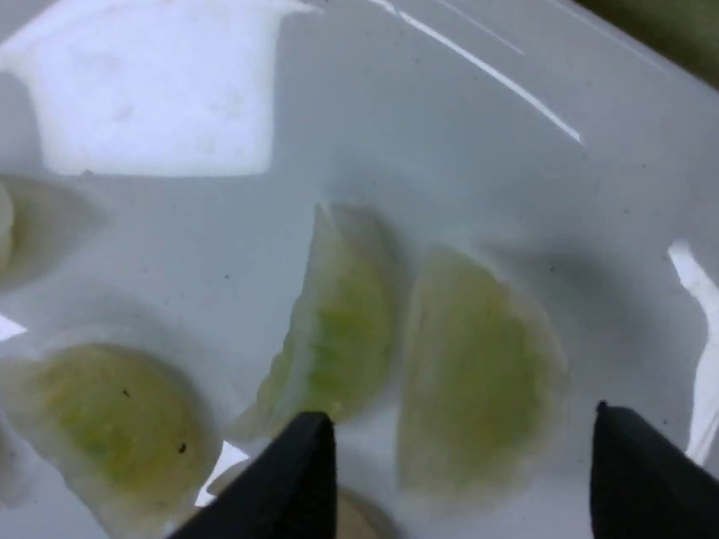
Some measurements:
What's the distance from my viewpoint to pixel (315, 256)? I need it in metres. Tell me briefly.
In this image, the depth of pixel (315, 256) is roughly 0.161 metres.
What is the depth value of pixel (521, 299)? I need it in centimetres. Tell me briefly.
From the viewpoint of this photo, pixel (521, 299) is 15.9 centimetres away.
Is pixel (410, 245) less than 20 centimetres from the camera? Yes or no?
Yes.
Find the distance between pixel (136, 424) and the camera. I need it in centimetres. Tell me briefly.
From the lens, pixel (136, 424) is about 18.2 centimetres away.
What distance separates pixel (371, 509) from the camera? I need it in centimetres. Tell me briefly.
The range from the camera to pixel (371, 509) is 18.1 centimetres.
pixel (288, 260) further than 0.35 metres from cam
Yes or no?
No.
